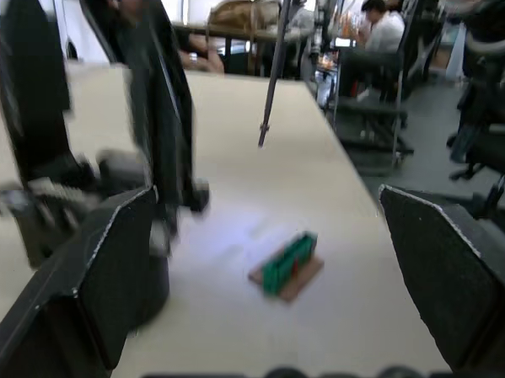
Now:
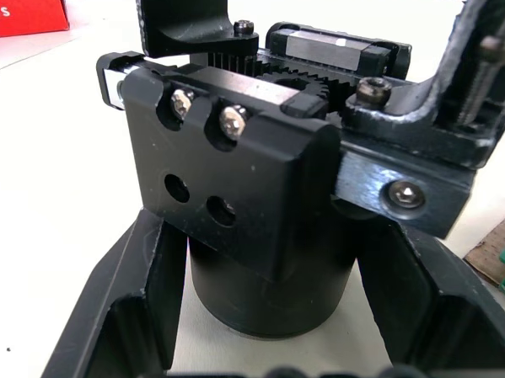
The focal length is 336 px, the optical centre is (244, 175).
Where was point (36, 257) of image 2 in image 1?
out of view
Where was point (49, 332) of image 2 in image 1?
out of view
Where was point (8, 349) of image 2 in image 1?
out of view
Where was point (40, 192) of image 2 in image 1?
out of view
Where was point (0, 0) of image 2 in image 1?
out of view
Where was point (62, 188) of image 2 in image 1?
out of view
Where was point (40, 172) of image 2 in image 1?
out of view
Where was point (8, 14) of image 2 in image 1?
out of view
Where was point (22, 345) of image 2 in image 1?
out of view
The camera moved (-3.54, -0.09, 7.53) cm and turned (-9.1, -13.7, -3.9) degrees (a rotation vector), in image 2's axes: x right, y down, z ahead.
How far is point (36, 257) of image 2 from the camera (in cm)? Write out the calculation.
In image 1: out of view, so can't triangulate
Depth ≈ 10.7 cm
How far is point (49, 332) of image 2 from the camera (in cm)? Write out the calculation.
In image 1: out of view, so can't triangulate
Depth ≈ 8.7 cm
